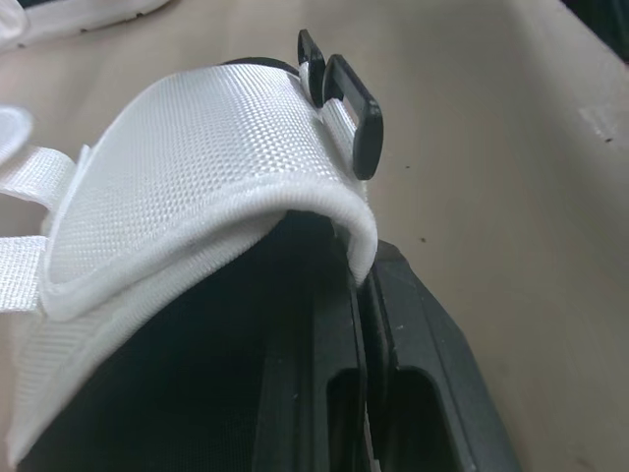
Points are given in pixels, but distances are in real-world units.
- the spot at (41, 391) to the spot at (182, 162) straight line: 2.0 in
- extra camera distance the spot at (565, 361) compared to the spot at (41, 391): 1.3 in
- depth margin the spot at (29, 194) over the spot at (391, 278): 2.0 in
